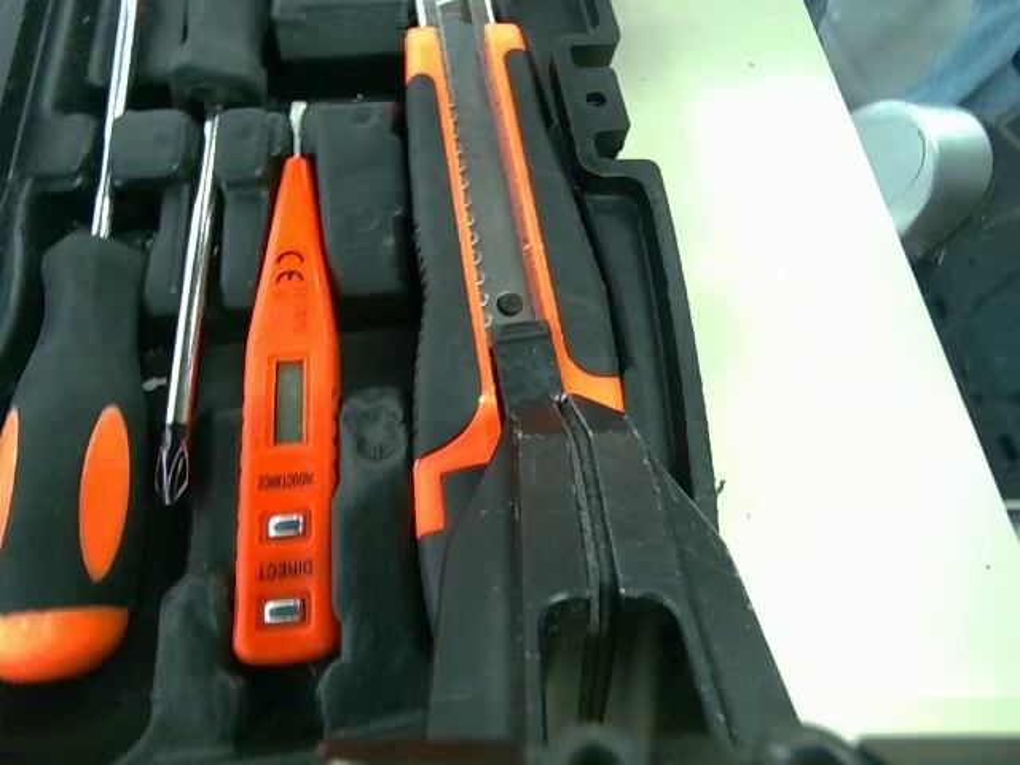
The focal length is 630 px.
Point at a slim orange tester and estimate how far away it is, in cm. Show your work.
Pixel: (284, 432)
Opposite edges: (244, 384), (338, 384)
Size in pixels = 338 − 244 = 94 px
Actual size ≈ 1.7 cm
Distance = focal length × actual size / size in pixels = 630 × 1.7 / 94 = 11.4 cm
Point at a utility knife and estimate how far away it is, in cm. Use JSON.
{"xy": [480, 287], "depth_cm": 12.1}
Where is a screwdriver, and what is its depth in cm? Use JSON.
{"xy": [72, 462], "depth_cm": 11.0}
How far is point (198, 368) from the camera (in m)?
0.128
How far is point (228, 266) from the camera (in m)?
0.133
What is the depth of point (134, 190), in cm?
13.9
